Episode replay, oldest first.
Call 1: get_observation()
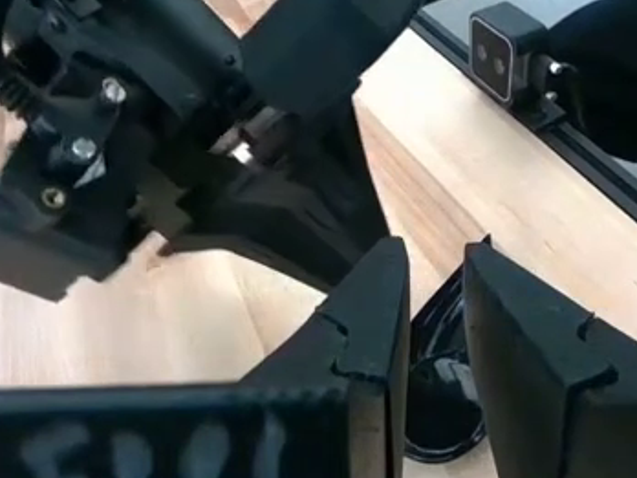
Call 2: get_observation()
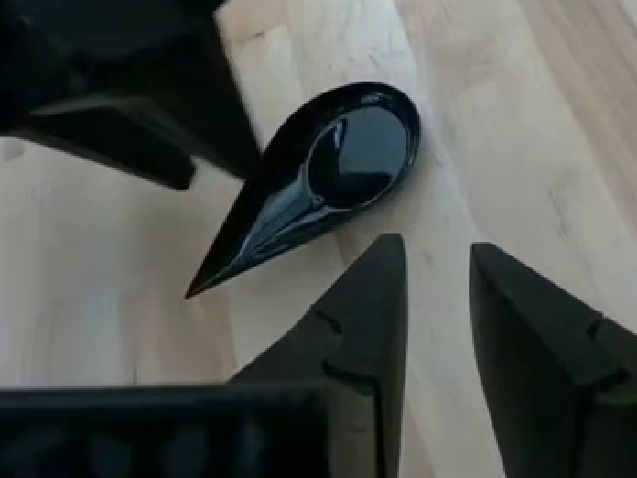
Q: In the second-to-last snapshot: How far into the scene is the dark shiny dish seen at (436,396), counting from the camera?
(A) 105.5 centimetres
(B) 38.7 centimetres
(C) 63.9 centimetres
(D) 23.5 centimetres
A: D
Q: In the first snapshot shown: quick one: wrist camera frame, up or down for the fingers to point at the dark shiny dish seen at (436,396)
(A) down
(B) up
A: A
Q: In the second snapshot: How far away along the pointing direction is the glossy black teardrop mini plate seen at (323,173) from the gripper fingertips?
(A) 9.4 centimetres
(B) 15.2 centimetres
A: A
